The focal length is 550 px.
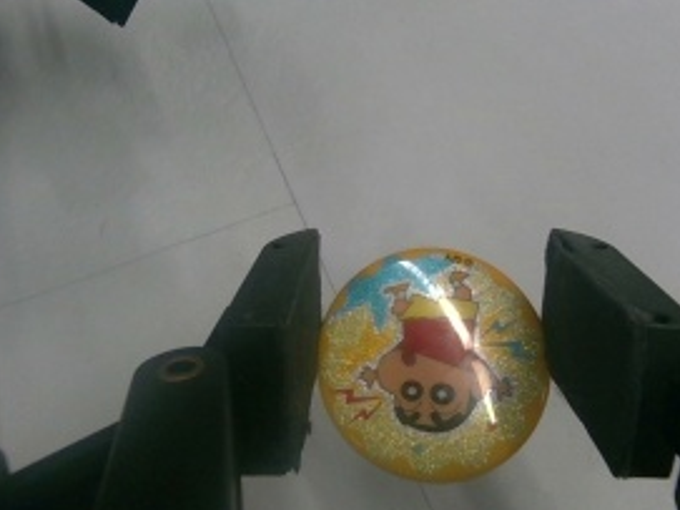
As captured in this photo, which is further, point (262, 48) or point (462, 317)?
point (262, 48)

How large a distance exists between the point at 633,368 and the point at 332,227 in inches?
4.38

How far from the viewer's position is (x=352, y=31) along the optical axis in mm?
214

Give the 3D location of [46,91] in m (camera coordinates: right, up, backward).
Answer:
(-0.108, 0.061, -0.209)

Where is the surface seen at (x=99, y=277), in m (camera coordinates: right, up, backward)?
(-0.070, -0.007, -0.166)

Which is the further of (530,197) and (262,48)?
(262,48)

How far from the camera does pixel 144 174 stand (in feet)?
0.606

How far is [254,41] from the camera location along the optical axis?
0.215 m

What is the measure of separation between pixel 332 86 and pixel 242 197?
56 mm

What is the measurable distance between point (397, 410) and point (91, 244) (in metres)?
0.127

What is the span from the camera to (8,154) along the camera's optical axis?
0.638ft

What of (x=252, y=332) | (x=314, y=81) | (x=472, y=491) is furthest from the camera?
(x=314, y=81)

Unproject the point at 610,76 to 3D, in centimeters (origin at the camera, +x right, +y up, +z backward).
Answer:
(10.0, 6.6, -19.1)

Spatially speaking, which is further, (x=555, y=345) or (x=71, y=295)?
(x=71, y=295)

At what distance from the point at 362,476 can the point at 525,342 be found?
0.215ft

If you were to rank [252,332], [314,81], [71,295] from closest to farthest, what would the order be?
1. [252,332]
2. [71,295]
3. [314,81]

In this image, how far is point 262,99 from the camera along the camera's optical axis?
0.653ft

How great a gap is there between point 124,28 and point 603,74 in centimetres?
18.8

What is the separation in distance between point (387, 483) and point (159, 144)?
0.435 ft

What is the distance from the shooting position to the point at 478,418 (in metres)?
0.079

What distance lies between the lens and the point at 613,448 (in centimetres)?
7.1

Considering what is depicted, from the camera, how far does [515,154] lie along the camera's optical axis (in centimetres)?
17.6

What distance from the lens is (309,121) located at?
7.53 inches
